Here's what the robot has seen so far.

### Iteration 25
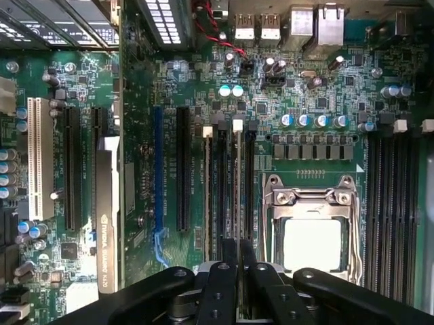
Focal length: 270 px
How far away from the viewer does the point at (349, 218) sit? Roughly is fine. 199 mm
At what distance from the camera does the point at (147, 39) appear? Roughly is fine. 166 mm

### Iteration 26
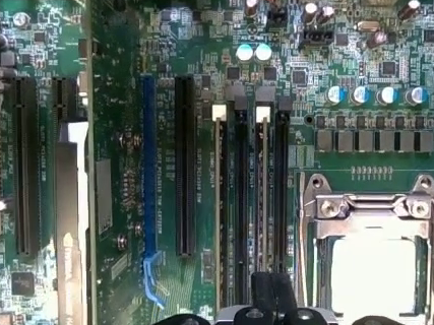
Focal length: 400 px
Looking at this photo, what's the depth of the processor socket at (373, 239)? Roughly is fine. 198 mm
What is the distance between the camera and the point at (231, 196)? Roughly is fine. 205 mm
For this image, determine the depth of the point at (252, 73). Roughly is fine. 203 mm
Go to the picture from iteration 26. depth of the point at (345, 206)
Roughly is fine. 200 mm
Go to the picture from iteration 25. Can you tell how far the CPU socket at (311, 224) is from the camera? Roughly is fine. 197 mm
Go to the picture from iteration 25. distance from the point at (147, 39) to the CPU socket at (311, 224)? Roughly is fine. 170 mm
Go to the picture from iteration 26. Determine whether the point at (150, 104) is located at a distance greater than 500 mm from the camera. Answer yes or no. no
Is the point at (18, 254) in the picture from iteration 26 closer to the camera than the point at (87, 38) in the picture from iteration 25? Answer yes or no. no
